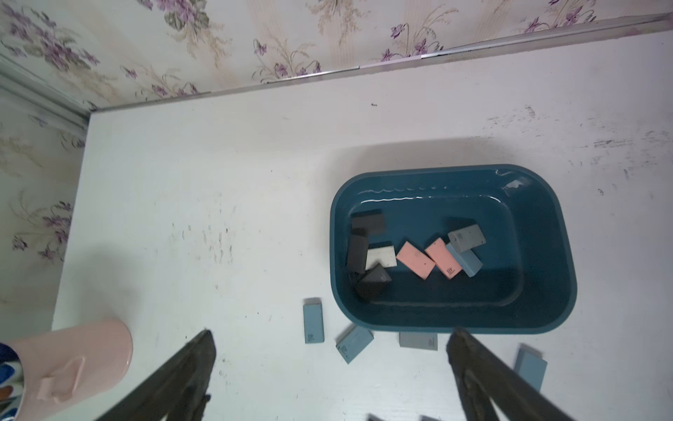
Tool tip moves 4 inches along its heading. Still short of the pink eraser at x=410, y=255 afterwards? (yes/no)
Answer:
yes
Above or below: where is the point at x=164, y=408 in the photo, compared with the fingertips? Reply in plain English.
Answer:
In the photo, the point at x=164, y=408 is below the fingertips.
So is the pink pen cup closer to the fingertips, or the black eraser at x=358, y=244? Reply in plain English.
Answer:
It would be the black eraser.
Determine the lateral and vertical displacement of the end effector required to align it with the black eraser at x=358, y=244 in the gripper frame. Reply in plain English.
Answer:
You'd move 1.3 inches right and 3.6 inches down.
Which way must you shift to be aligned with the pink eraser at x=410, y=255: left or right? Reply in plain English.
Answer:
That's right.
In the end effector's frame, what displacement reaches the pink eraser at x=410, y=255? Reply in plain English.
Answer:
Shift 4.0 inches right, 4.0 inches down and 7.3 inches forward.
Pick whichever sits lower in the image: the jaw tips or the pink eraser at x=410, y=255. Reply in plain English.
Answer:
The jaw tips are lower in the image.
